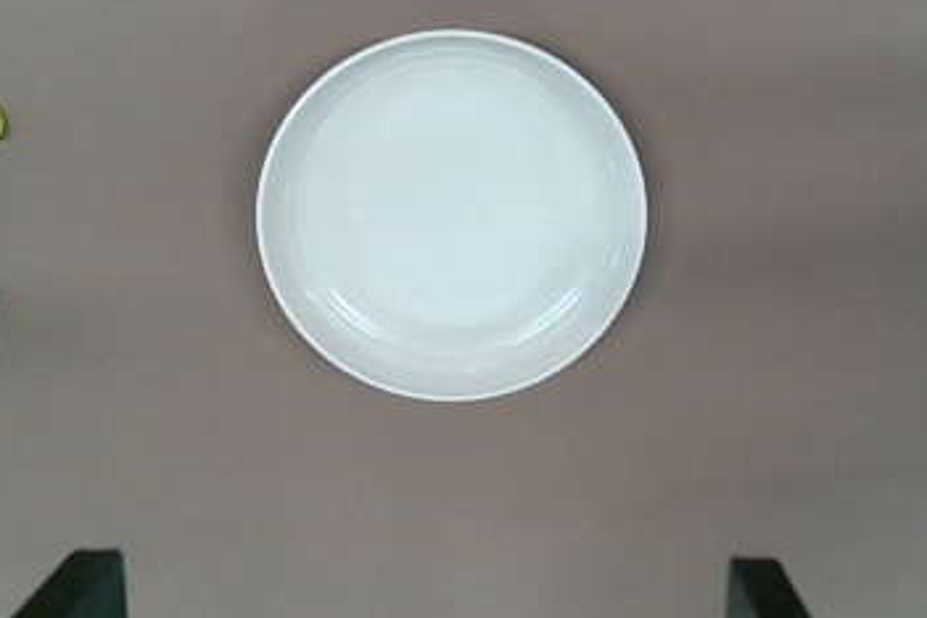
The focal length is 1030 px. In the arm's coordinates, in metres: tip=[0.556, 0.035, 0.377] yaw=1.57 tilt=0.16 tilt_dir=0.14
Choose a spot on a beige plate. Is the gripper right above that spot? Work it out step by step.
Beige plate: at (450, 217)
Where the gripper would land: (457, 125)
Error right in the picture ≈ -0.004 m
Error up in the picture ≈ -0.050 m
Picture right, in the arm's axes = (cos(yaw), sin(yaw)) = (cos(1.57), sin(1.57)) = (0.001, 1.000)
Picture up, in the arm's axes = (-sin(yaw), cos(yaw)) = (-1.000, 0.001)
Move = error right × picture right + error up × picture up = -0.004 × (0.001, 1.000) + (-0.050) × (-1.000, 0.001) = (0.050, -0.004) m
New position = tip + move = (0.556, 0.035) + (0.050, -0.004) = (0.606, 0.031) m
Length of the move = √(0.050² + (-0.004)²) = 0.050 m
Lined up (within 0.02 m)? 0.050 ≥ 0.02, so no
